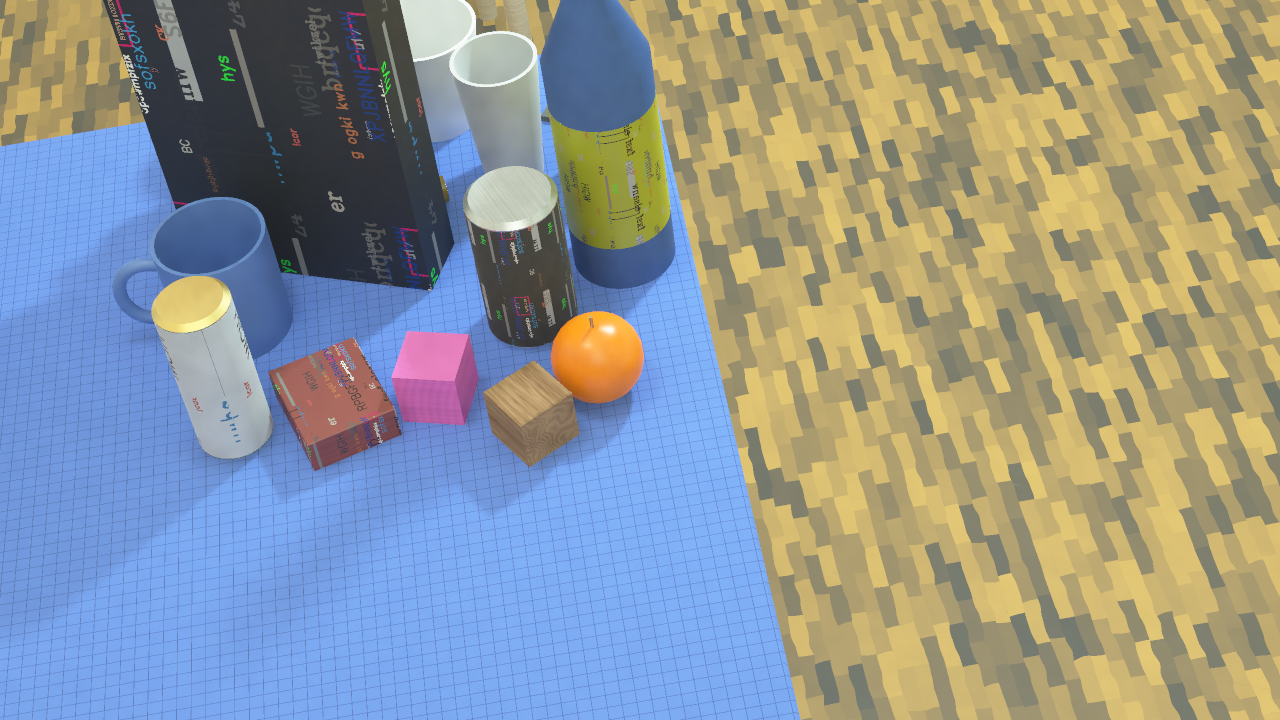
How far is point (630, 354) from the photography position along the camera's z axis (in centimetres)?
147.3

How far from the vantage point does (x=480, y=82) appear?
5.413ft

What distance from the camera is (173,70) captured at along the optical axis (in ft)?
4.936

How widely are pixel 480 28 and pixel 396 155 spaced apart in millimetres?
1728

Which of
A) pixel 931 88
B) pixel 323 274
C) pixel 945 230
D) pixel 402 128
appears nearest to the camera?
pixel 402 128

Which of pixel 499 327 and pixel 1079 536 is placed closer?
pixel 499 327

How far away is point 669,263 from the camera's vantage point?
5.223 ft

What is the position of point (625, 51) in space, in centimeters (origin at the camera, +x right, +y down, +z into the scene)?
(-1.0, -20.6, 144.7)

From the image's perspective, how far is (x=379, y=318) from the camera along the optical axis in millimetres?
1587

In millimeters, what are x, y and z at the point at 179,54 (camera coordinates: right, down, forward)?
(-318, -211, 1491)

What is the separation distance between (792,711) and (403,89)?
0.510 metres

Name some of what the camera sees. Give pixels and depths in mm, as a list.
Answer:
- can (213,366): 1434 mm
- cup (501,98): 1594 mm

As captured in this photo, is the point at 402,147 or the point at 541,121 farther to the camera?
the point at 541,121

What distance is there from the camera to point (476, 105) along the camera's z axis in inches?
63.15

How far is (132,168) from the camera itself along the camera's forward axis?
5.697 ft

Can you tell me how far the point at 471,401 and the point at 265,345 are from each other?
0.546 ft

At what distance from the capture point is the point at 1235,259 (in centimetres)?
270.7

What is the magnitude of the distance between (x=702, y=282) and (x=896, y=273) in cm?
24.8
